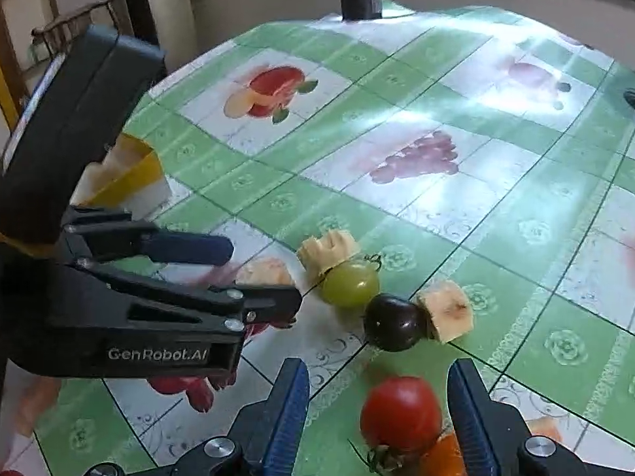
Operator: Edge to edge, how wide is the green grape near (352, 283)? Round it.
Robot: 1 inch
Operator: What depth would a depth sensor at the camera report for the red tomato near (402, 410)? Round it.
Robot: 5 inches
